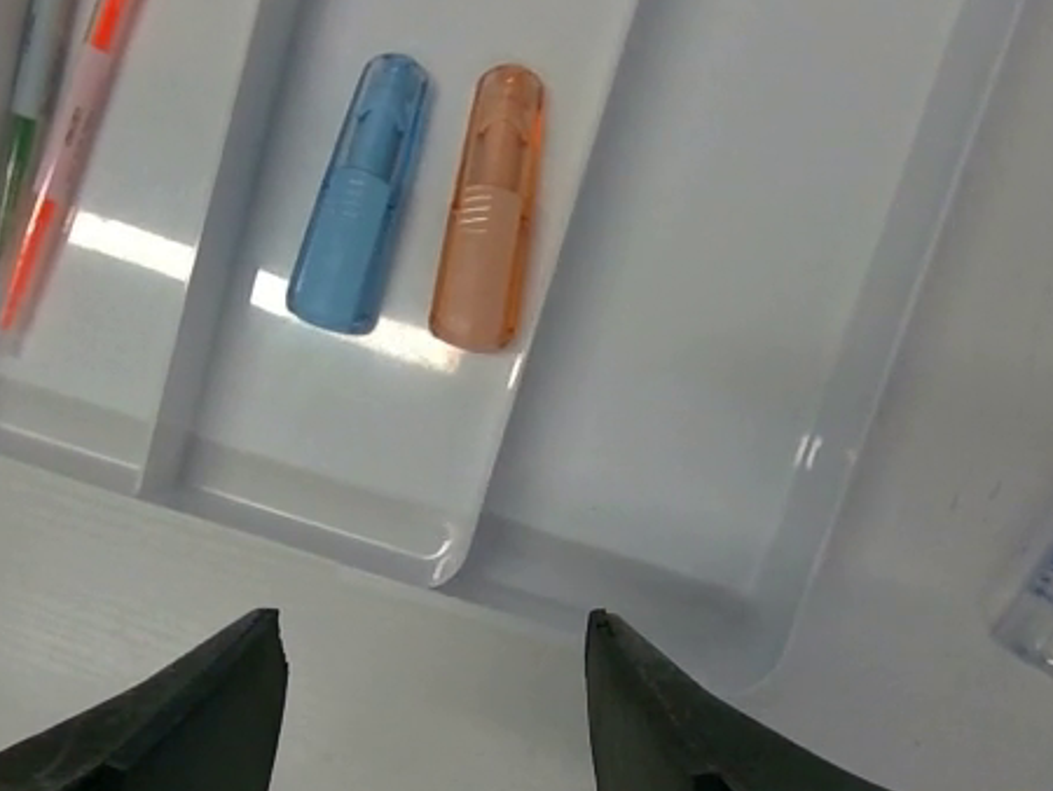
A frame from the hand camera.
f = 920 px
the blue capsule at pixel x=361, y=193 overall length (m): 0.086
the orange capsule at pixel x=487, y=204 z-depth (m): 0.279
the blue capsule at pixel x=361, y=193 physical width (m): 0.026
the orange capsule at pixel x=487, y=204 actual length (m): 0.087
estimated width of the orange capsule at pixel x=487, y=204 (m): 0.025
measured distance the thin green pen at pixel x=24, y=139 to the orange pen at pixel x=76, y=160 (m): 0.017
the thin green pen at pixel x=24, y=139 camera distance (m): 0.290
